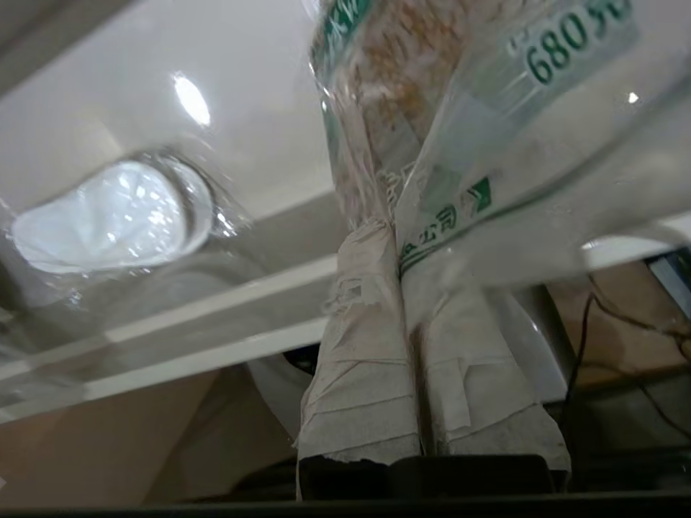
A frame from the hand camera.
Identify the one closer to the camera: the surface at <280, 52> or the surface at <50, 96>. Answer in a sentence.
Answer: The surface at <280, 52> is nearer.
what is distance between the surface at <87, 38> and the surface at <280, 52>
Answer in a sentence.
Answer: It comes to 0.196 m.
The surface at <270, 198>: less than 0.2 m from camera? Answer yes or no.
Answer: No.
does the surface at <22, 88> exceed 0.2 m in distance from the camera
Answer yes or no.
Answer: Yes.
